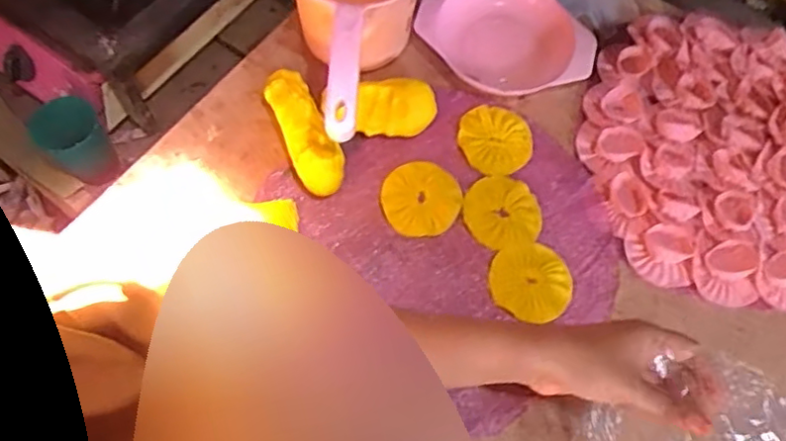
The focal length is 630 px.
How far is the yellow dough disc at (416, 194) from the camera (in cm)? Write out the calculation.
Edges: (379, 199), (462, 199)
Physical size ≈ 8.1 cm
Size in pixels = 462 - 379 = 83 px
Distance from the camera = focal length * physical size / size in pixels = 630 * 8.1 / 83 = 61.5 cm
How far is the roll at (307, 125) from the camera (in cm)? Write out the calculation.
Edges: (274, 72), (334, 192)
Physical size ≈ 13.4 cm
Size in pixels = sqrt((334 - 274)^2 + (192 - 72)^2) = 134 px
Distance from the camera = focal length * physical size / size in pixels = 630 * 13.4 / 134 = 63.0 cm
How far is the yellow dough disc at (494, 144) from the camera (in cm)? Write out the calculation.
Edges: (456, 140), (532, 140)
Physical size ≈ 7.8 cm
Size in pixels = 532 - 456 = 76 px
Distance from the camera = focal length * physical size / size in pixels = 630 * 7.8 / 76 = 64.7 cm
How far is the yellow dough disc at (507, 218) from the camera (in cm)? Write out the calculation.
Edges: (462, 213), (542, 213)
Physical size ≈ 7.9 cm
Size in pixels = 542 - 462 = 80 px
Distance from the camera = focal length * physical size / size in pixels = 630 * 7.9 / 80 = 62.2 cm
